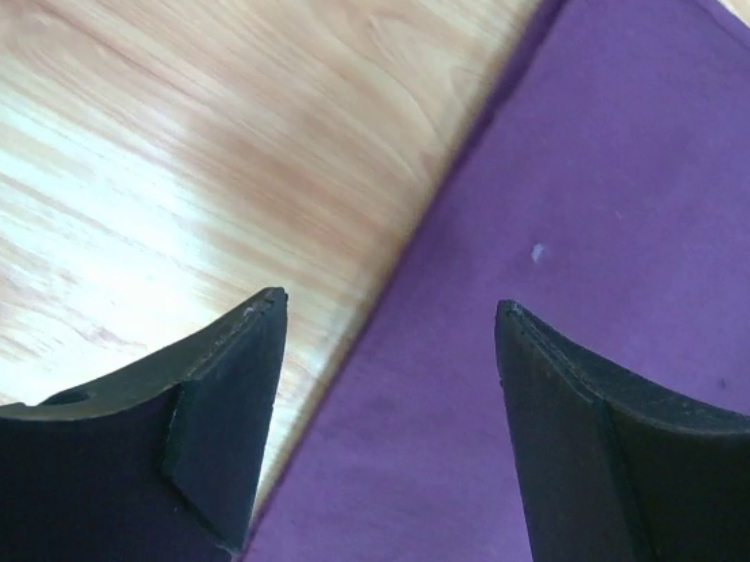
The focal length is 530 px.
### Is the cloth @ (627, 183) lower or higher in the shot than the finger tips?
higher

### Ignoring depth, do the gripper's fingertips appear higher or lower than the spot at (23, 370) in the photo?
higher

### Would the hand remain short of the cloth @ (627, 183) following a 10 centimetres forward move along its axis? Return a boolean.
false

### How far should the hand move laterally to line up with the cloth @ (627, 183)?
3.1 inches right

